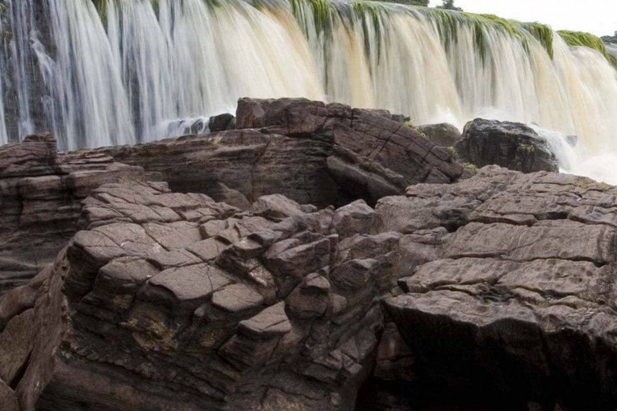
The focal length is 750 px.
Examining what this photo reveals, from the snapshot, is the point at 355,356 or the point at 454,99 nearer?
the point at 355,356

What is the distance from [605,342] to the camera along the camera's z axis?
15.8ft

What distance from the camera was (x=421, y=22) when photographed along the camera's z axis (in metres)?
20.5

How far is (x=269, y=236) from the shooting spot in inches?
197

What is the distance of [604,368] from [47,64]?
10.4 metres

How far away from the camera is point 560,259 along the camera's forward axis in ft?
19.9

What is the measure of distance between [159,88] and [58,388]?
10809 mm

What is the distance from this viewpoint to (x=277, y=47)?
16784 millimetres

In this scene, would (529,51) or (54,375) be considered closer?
(54,375)

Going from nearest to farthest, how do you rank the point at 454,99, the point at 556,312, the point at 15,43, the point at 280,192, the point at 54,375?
the point at 54,375 < the point at 556,312 < the point at 280,192 < the point at 15,43 < the point at 454,99

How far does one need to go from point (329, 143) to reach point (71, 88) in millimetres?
5774

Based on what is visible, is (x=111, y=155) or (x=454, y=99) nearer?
(x=111, y=155)

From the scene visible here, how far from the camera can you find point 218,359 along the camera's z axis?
448 centimetres

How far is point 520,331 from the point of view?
500 centimetres

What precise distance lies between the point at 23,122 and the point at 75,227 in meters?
6.49

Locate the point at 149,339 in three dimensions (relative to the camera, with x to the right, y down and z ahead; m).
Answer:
(-0.91, 0.76, 4.32)

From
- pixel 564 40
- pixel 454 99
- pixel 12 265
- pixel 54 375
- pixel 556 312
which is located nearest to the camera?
pixel 54 375

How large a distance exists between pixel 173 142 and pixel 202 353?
451 centimetres

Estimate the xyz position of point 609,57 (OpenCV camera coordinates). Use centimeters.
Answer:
(1009, -512, 2703)

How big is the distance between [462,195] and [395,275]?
2.36m

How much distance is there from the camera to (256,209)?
580 centimetres

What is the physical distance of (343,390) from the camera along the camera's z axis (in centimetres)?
511

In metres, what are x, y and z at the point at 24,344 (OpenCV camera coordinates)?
(-1.92, 0.95, 5.00)
